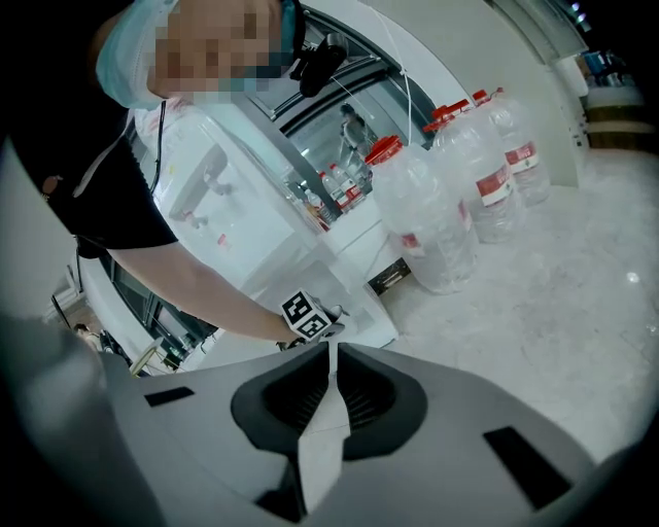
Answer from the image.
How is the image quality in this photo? It is a dim, slightly soft wide-angle view with dark corners and curved distortion.
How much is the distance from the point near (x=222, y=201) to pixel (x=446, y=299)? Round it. about 73 cm
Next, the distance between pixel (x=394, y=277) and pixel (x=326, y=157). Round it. about 97 cm
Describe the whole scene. A person in a dark short-sleeved top, with a blue mask and a pixelated face, reaches an arm down near a white cube with black marker patterns. Large clear bottles with red caps stand on a pale floor, and smaller bottles are visible behind them. Part of a grey and black gripper fills the bottom of the view.
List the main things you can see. Person, mask, large plastic bottles, smaller bottles, marker cube, gripper
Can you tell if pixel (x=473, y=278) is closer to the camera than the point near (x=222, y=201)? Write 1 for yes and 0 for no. 0
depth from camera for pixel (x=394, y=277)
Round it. about 69 cm
